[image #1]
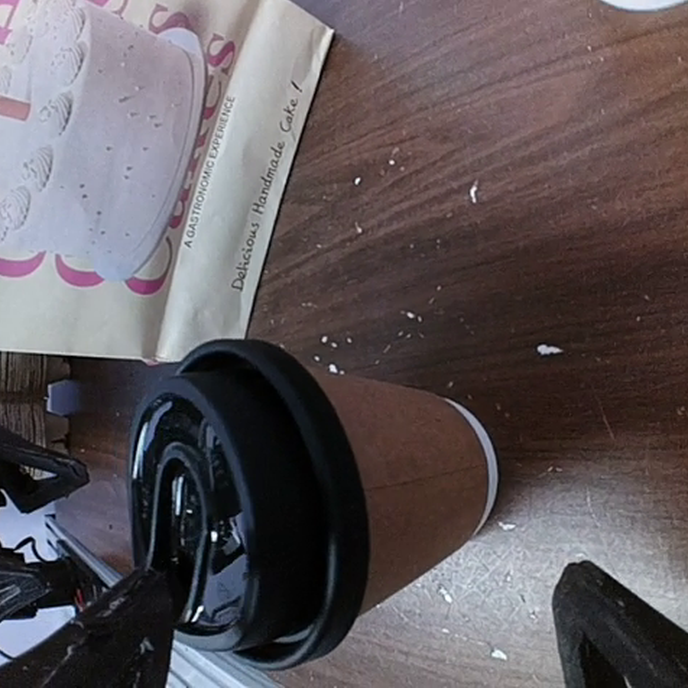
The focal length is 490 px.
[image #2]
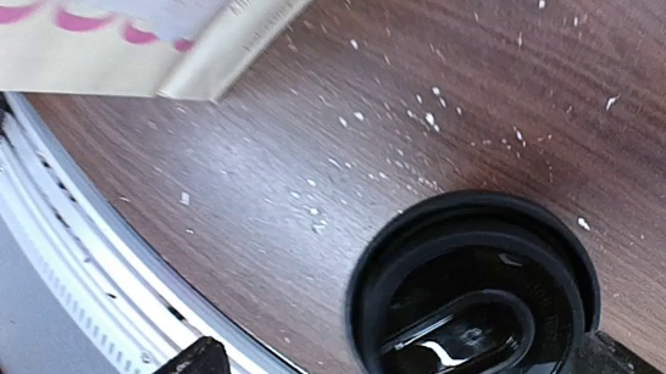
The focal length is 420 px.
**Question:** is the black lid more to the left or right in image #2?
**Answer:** right

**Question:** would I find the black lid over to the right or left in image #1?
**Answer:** left

